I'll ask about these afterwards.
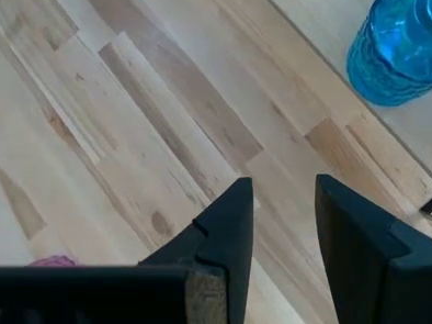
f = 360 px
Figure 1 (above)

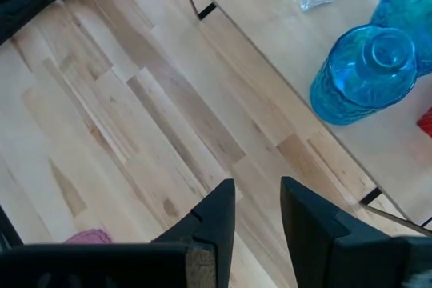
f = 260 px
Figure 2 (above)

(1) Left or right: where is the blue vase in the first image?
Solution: right
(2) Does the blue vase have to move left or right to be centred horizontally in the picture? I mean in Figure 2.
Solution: left
